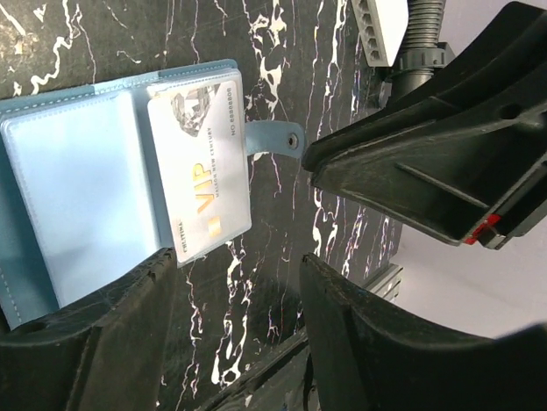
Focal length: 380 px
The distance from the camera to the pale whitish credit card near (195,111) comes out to 18.4 centimeters.
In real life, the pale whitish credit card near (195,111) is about 8.9 centimeters long.
